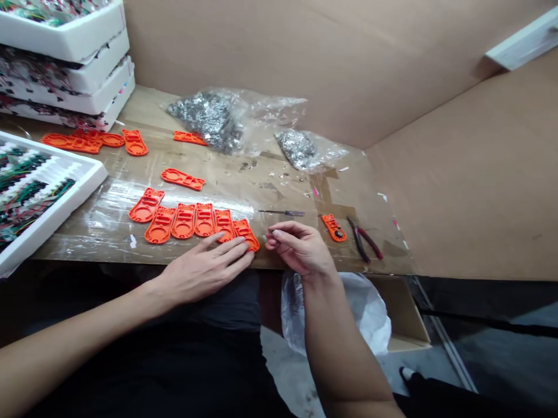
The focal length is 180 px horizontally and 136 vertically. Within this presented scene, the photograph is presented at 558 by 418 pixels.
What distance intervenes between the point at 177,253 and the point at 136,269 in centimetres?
43.4

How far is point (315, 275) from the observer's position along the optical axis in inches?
13.15

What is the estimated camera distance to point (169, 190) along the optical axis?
1.086ft

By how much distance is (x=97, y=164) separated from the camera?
24.4 centimetres

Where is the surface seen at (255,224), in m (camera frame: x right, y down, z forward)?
(-0.054, 0.044, 0.400)

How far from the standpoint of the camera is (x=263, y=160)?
20.33 inches

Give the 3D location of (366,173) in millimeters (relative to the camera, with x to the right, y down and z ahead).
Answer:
(292, -164, 747)

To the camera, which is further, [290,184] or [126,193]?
[290,184]

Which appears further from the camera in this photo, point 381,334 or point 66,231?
point 381,334

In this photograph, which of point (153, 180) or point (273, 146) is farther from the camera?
point (273, 146)

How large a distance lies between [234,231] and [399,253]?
0.49 meters

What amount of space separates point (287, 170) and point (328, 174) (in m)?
0.15

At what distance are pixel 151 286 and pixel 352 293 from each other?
0.77 m

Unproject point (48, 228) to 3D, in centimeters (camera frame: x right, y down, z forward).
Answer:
(-32.3, 3.7, 18.7)

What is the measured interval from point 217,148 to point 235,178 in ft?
0.37

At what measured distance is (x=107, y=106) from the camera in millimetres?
288

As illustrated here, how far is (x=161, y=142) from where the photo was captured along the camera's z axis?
36.7cm

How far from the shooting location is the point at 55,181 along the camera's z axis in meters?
0.21

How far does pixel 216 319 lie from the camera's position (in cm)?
33.5

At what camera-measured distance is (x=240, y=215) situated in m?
0.39

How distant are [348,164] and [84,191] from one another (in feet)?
2.48

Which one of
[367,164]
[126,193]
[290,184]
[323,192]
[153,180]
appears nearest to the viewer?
[126,193]

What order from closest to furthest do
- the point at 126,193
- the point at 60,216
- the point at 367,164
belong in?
1. the point at 60,216
2. the point at 126,193
3. the point at 367,164
